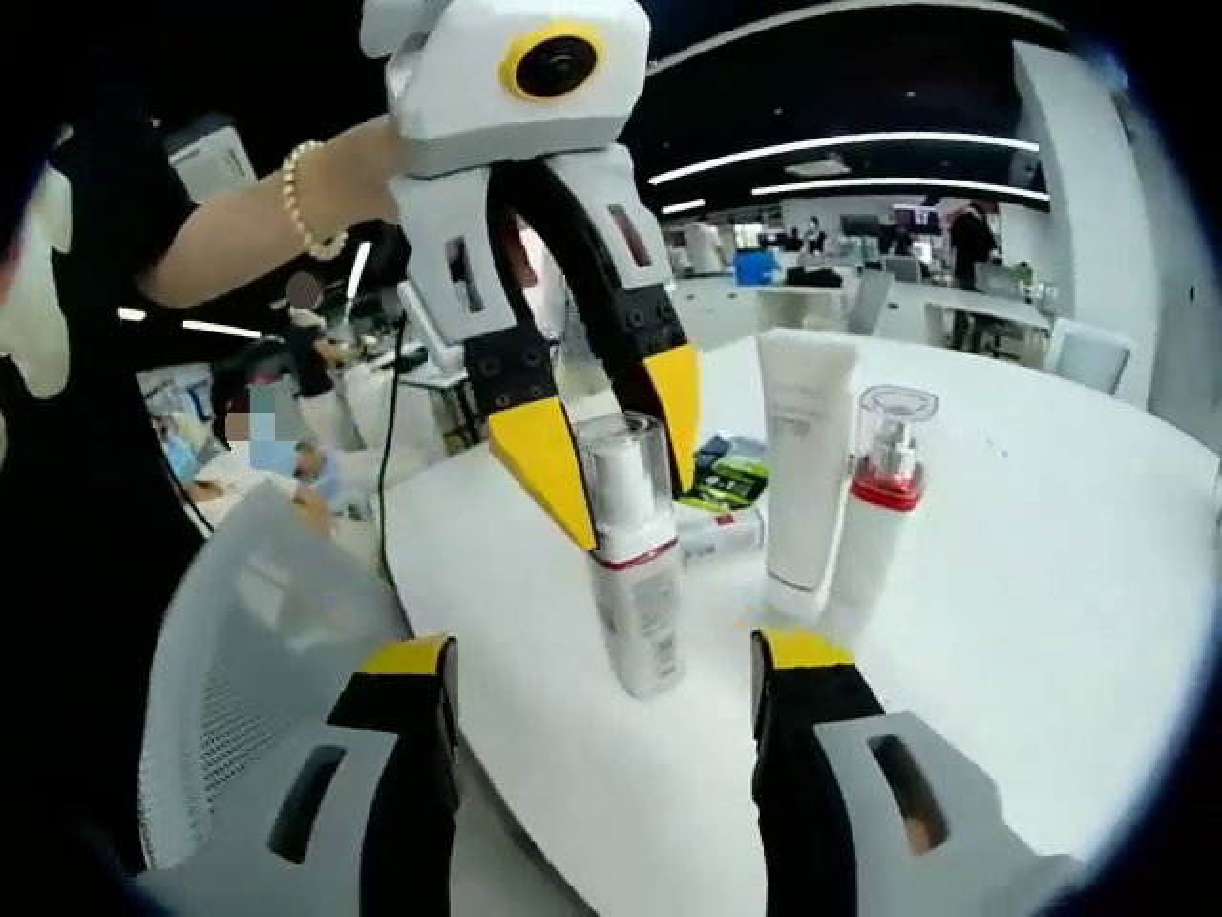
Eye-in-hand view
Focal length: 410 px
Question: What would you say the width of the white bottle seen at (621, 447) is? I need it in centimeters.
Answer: 3.0

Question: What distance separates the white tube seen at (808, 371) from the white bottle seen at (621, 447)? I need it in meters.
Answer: 0.125

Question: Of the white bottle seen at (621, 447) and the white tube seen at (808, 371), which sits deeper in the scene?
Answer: white tube

